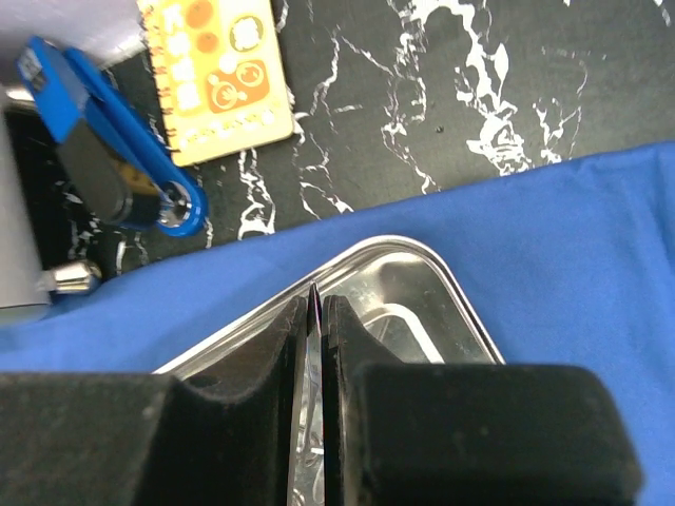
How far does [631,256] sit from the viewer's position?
0.608ft

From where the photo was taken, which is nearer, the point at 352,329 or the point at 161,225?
the point at 352,329

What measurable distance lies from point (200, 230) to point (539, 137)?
0.200m

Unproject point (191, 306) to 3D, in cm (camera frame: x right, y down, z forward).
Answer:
(-9.2, 3.1, 25.8)

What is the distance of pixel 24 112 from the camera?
0.931ft

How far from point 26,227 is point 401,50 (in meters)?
0.232

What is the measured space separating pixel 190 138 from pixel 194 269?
0.079m

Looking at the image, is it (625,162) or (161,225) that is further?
(161,225)

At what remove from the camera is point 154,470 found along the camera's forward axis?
30mm

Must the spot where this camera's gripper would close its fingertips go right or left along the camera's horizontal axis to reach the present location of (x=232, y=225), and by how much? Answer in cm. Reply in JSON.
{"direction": "left", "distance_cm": 5.7}

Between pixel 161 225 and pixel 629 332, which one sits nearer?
pixel 629 332

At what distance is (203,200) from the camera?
10.12 inches

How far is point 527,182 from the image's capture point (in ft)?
0.642

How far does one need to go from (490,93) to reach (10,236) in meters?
0.260

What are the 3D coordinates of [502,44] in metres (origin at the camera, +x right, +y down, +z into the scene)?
(0.082, -0.105, 0.204)

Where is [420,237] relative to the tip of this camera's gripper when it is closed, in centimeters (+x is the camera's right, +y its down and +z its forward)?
(5.0, -2.7, 6.5)

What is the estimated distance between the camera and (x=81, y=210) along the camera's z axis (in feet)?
0.952

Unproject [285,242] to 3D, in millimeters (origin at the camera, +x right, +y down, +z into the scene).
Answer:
(-30, -8, 237)

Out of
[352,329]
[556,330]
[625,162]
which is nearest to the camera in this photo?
[352,329]

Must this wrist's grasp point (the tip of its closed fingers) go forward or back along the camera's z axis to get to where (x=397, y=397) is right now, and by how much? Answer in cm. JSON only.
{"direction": "back", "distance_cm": 11.7}

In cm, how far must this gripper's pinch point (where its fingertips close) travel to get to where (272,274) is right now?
9.7

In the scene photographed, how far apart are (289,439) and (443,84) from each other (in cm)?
19.1

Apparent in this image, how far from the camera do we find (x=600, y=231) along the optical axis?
18.9 cm

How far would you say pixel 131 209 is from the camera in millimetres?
211

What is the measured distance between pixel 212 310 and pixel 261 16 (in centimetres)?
17.3

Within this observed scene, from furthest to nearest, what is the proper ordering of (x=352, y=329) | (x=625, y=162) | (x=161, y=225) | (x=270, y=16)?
(x=161, y=225) > (x=270, y=16) > (x=625, y=162) > (x=352, y=329)

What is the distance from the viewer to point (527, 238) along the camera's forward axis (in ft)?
0.654
